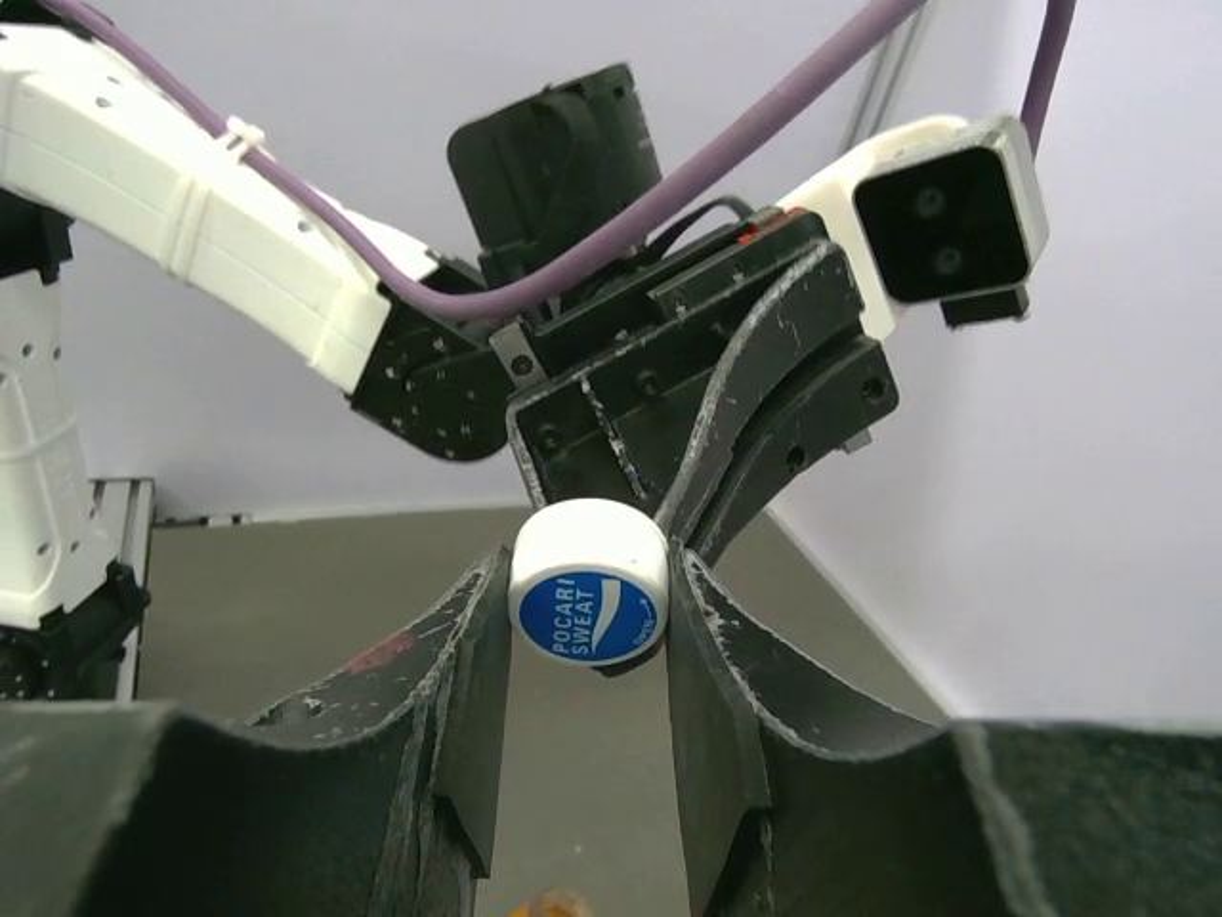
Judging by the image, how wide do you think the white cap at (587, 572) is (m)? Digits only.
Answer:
0.027
